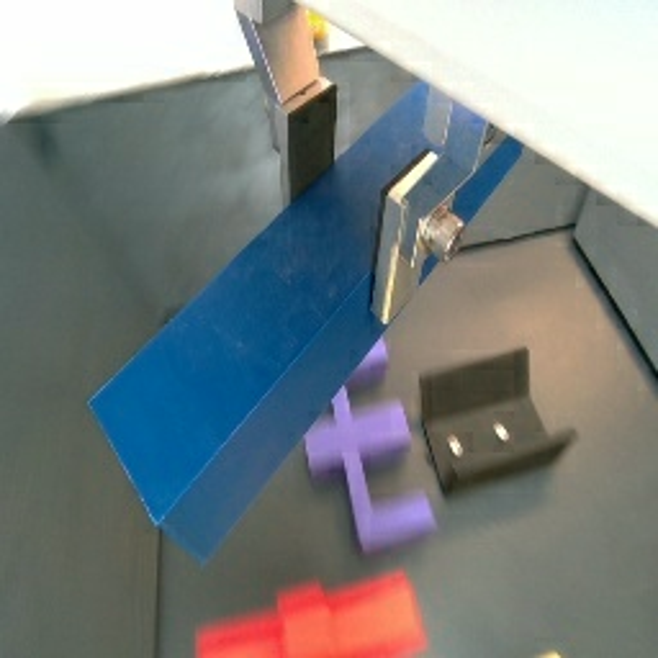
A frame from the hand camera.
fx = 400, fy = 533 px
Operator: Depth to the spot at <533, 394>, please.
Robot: 43.9cm
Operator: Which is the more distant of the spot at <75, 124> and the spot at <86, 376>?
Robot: the spot at <75, 124>
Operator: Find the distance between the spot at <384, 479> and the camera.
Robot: 40.3cm
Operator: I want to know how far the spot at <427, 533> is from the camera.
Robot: 37.8cm
